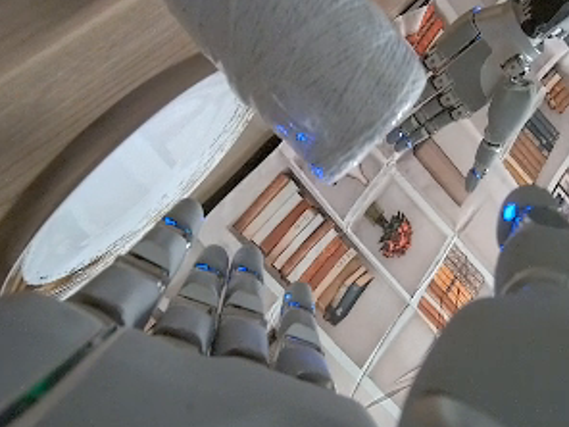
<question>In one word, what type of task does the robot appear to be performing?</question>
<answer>Manipulation</answer>
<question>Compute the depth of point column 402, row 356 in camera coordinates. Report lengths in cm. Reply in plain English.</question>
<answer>It's 79.3 centimetres away.</answer>
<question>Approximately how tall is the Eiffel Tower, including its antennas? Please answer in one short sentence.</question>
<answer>The Eiffel Tower is approximately 330 metres tall.</answer>
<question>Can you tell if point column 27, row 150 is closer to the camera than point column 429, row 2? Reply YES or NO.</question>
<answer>YES</answer>
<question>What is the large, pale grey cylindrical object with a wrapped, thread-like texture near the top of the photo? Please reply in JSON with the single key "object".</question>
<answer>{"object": "spool of thread or yarn"}</answer>
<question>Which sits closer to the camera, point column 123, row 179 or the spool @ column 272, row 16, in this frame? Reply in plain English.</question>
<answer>That would be the spool @ column 272, row 16.</answer>
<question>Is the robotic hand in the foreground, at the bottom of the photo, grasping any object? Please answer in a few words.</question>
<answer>No, it appears empty</answer>
